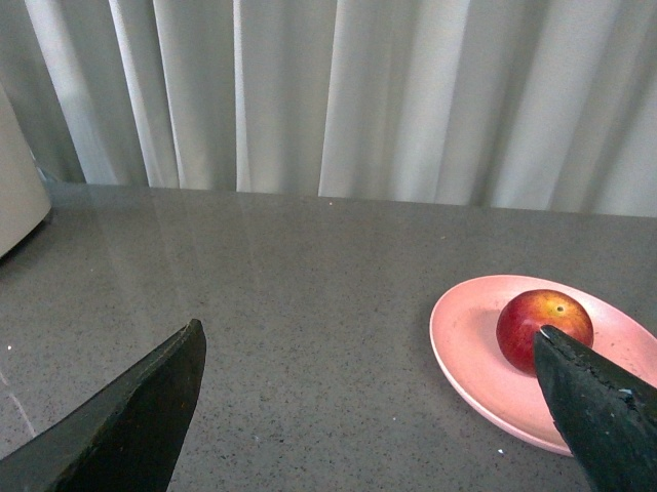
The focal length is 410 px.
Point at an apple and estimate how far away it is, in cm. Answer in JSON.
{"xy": [537, 308], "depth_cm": 36.5}
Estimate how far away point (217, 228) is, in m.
0.64
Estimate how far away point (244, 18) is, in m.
0.57
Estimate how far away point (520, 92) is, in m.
0.61
